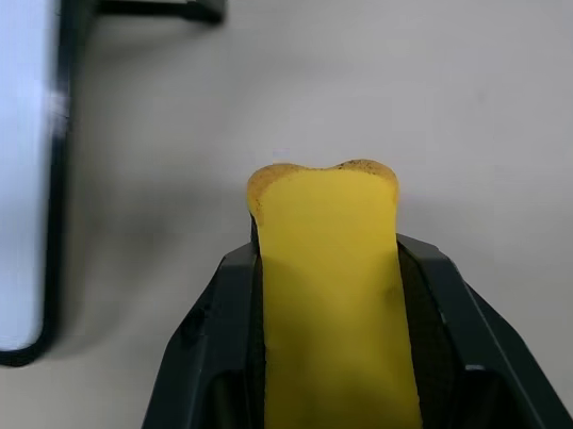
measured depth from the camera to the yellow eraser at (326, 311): 83 mm
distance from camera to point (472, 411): 63 mm
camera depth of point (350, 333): 82 mm
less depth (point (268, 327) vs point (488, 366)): point (488, 366)
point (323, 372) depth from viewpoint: 78 mm
